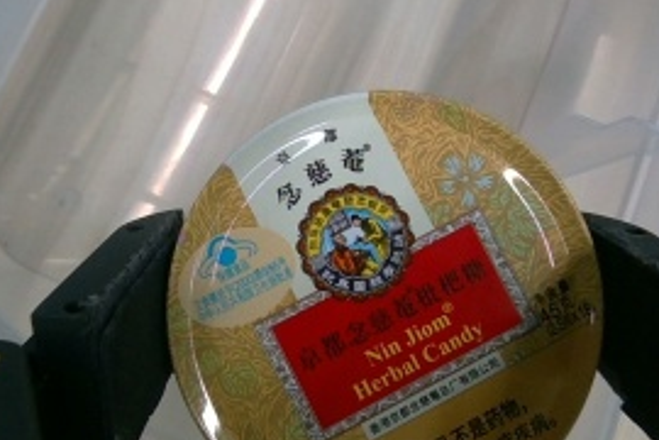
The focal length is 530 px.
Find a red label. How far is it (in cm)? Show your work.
Position in the image: (362, 348)
Edge pixels: (298, 378), (497, 273)
Size in the image = sqrt((497 - 298)**2 + (378 - 273)**2) = 225 px
Actual size ~ 3.4 cm
Depth = focal length * actual size / size in the image = 530 * 3.4 / 225 = 8.0 cm
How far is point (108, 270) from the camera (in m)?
0.076
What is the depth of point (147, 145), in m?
0.203
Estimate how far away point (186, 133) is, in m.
0.204
